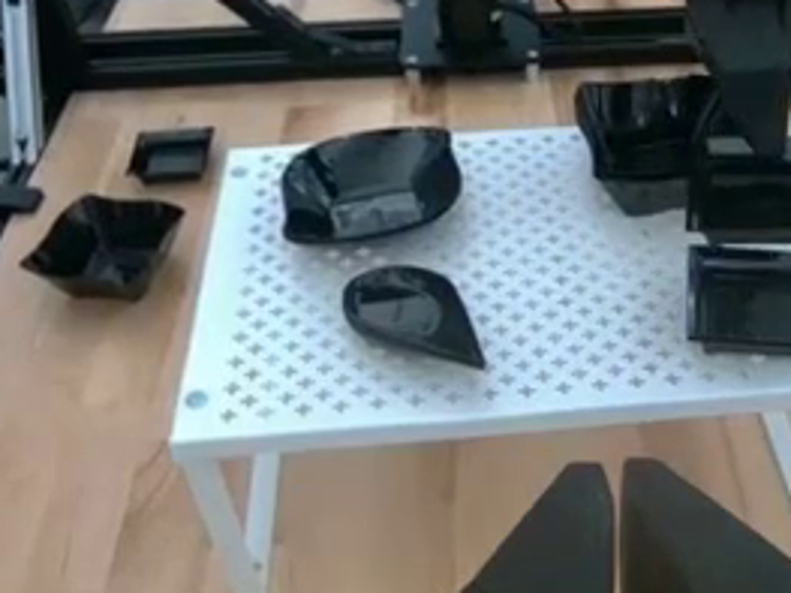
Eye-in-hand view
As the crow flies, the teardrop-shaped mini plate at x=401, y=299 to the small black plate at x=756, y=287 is 16.1 centimeters.
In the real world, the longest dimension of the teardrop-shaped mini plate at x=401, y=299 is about 5.9 centimeters.
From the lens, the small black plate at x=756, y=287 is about 44.4 centimeters away.
